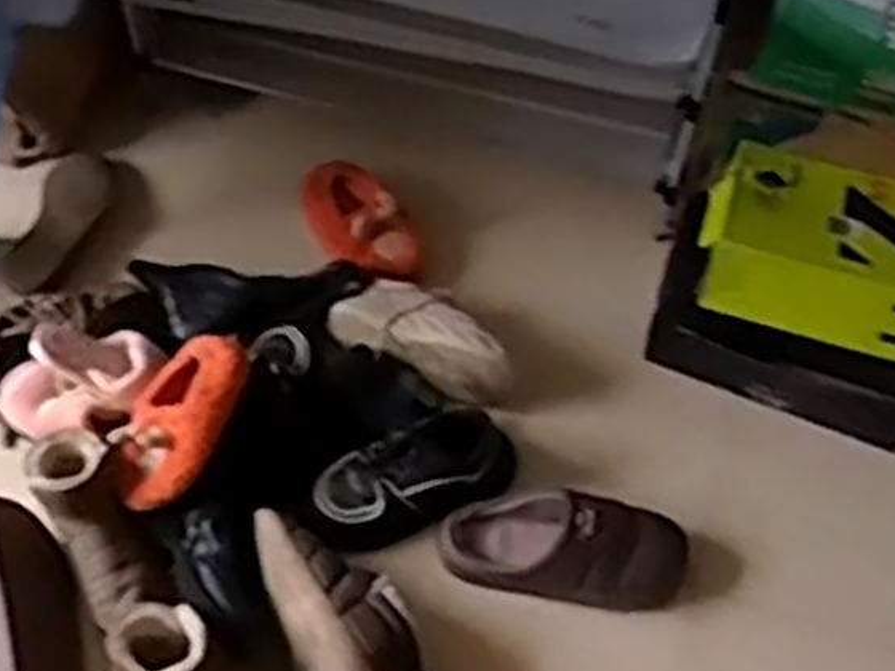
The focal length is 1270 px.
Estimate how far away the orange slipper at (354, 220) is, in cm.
183.3
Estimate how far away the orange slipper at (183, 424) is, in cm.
154.8
